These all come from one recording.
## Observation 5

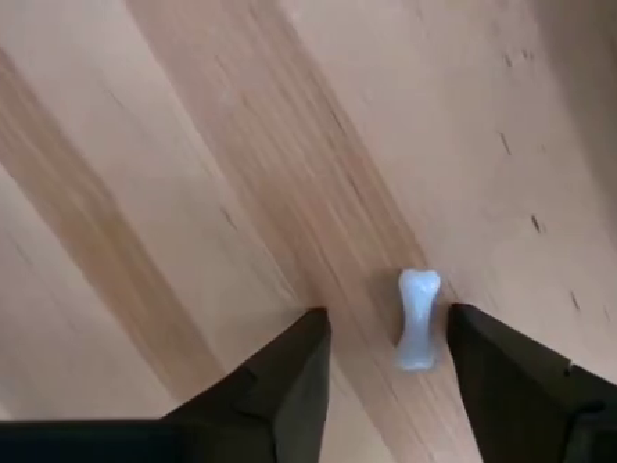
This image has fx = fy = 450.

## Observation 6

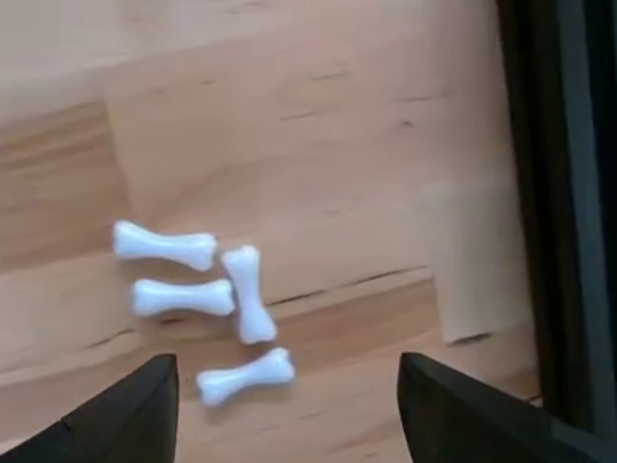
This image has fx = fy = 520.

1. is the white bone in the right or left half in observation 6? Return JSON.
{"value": "left"}
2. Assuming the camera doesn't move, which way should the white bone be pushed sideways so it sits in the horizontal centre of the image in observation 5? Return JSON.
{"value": "left"}
